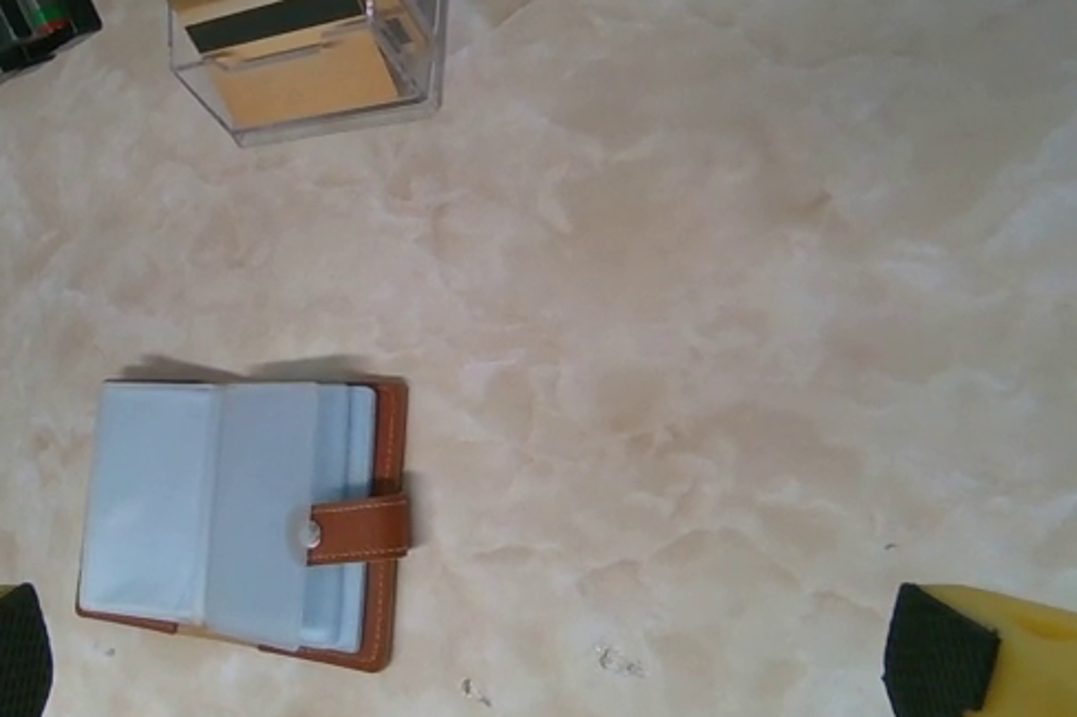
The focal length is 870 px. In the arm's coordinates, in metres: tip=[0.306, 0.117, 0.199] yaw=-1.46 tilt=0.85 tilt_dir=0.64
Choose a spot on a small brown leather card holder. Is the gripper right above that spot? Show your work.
Small brown leather card holder: pixel (385, 583)
Where the gripper would land: (787, 559)
Offset right in the picture ≈ -0.137 m
Offset up in the picture ≈ -0.010 m
Picture right, in the arm's axes = (cos(yaw), sin(yaw)) = (cos(-1.46), sin(-1.46)) = (0.111, -0.994)
Picture up, in the arm's axes = (-sin(yaw), cos(yaw)) = (0.994, 0.111)
Move = offset right × picture right + offset up × picture up = -0.137 × (0.111, -0.994) + (-0.010) × (0.994, 0.111) = (-0.025, 0.135) m
Target = tip + move = (0.306, 0.117) + (-0.025, 0.135) = (0.281, 0.252) m
Distance to move = √((-0.025)² + 0.135²) = 0.137 m
Lined up (within 0.02 m)? 0.137 ≥ 0.02, so no
